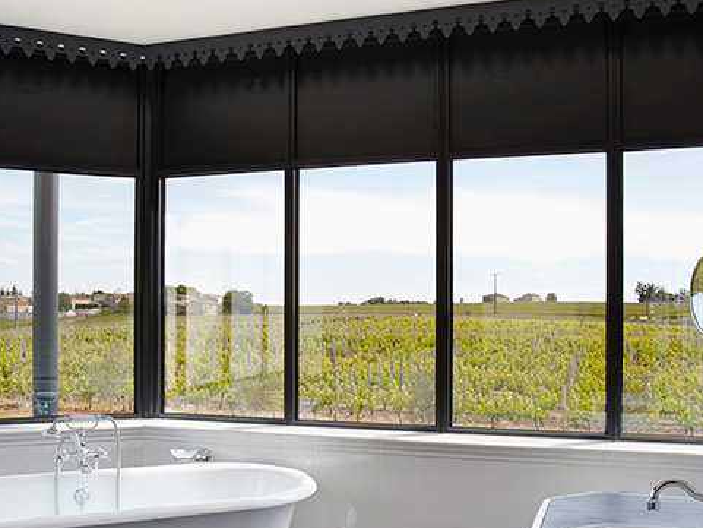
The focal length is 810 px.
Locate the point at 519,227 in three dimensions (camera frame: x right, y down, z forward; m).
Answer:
(0.76, -0.16, 3.73)

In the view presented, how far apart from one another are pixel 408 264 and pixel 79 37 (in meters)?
1.99

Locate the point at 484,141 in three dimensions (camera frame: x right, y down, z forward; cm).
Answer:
(60, -55, 377)

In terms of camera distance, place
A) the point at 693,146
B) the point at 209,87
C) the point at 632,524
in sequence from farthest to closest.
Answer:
the point at 209,87, the point at 693,146, the point at 632,524

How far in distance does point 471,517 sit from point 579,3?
7.37ft

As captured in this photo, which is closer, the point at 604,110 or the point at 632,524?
the point at 632,524

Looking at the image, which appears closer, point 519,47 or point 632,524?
point 632,524

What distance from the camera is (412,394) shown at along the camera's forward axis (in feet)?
12.4

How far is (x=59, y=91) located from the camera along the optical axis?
4.10m

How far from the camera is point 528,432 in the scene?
360 cm

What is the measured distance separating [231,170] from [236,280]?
1.84ft

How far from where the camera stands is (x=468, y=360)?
3.73 metres

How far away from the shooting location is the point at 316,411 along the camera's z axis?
3.92 metres

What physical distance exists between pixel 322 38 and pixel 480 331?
5.14 ft

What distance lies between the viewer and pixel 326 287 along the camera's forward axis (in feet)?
13.1

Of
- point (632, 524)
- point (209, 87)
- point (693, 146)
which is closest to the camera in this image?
point (632, 524)

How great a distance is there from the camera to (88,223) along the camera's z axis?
416 cm

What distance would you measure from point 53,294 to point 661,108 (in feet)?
9.79

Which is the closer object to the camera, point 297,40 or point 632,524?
point 632,524

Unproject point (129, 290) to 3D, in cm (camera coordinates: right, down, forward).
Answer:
(-117, 14, 420)

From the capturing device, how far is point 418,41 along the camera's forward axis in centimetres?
389

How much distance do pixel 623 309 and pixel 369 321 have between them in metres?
1.16

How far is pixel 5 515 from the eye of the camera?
10.7 ft
